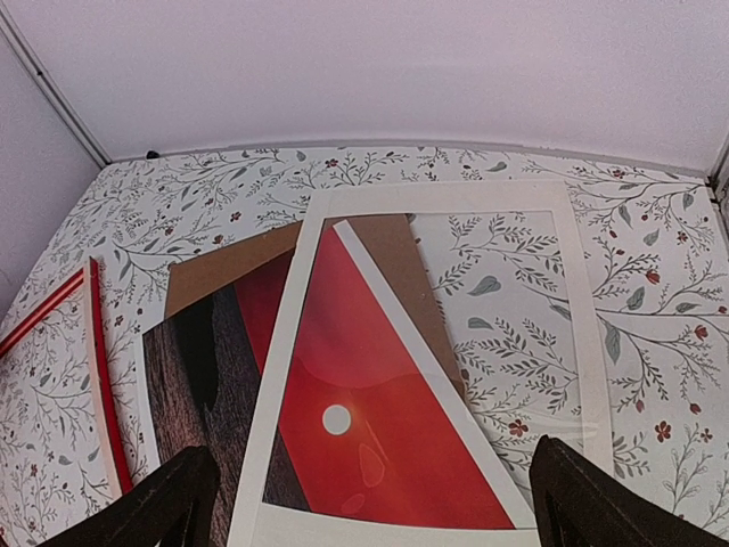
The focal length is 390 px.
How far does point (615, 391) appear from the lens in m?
0.263

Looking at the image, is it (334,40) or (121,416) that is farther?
(334,40)

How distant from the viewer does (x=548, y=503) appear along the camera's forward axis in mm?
82

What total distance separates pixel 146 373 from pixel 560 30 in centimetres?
58.7

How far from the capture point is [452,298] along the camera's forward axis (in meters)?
0.350

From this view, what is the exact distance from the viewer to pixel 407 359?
0.324m

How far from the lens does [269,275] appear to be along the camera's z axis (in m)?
0.414

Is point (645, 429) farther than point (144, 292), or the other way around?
point (144, 292)

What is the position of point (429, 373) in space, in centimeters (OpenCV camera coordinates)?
(5.2, 8.4, 31.2)

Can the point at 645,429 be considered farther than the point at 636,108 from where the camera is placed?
No

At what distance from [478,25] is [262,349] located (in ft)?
1.333

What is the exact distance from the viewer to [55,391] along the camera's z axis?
397 millimetres

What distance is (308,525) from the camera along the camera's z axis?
25.8 centimetres

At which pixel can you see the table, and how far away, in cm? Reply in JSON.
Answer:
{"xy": [524, 392], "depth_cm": 28.5}

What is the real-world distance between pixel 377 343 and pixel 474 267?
11.8cm

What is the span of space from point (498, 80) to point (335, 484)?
17.59 inches

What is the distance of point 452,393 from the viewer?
29.8cm

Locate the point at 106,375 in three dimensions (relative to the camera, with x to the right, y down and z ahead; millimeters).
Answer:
(-317, 127, 389)
